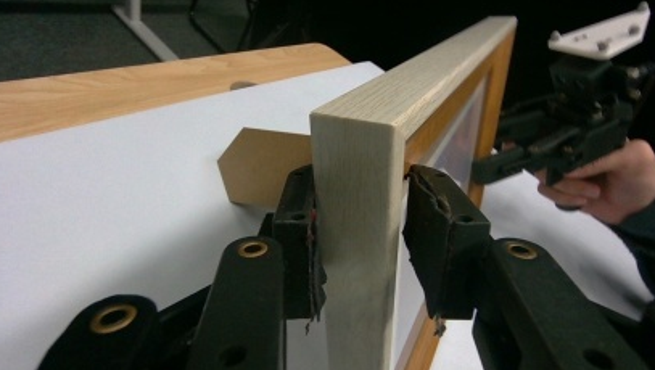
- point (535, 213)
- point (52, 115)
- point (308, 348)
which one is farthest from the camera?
point (535, 213)

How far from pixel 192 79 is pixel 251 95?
3.06 inches

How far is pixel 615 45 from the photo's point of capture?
0.774ft

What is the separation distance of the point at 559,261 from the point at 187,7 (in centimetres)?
209.0

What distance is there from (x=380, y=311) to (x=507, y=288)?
0.140ft

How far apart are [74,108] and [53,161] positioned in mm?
92

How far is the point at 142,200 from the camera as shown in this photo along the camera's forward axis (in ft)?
0.832

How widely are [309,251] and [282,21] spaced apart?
5.321 ft

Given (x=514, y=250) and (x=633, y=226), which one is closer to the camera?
(x=514, y=250)

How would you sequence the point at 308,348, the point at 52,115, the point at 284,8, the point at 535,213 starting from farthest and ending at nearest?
the point at 284,8, the point at 535,213, the point at 52,115, the point at 308,348

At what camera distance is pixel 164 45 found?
4.972 feet

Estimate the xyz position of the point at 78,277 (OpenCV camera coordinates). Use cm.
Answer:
(-14.4, 5.3, 20.2)

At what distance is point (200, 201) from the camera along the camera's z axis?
0.890 feet

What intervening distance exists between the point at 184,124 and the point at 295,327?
8.30 inches

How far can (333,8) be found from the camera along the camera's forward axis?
1409 mm

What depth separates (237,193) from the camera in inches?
10.83

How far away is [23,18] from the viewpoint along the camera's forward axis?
4.447ft

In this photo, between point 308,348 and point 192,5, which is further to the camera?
point 192,5

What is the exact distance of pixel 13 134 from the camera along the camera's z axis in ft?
0.900

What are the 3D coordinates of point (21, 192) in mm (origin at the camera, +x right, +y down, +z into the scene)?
(-196, 5, 226)

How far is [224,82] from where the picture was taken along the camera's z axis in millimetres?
433

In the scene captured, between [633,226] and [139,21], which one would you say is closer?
[633,226]

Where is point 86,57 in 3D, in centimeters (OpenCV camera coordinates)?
(-91.1, -48.3, 132.2)
